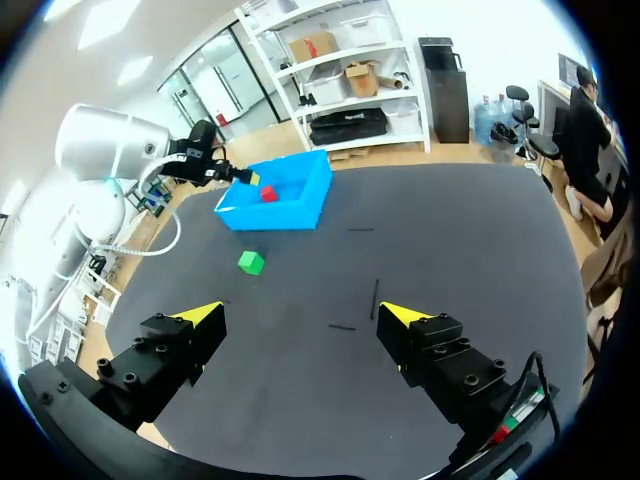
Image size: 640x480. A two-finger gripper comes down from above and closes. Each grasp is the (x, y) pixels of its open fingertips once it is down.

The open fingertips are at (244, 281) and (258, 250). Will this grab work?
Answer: Yes

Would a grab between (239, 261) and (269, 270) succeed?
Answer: Yes

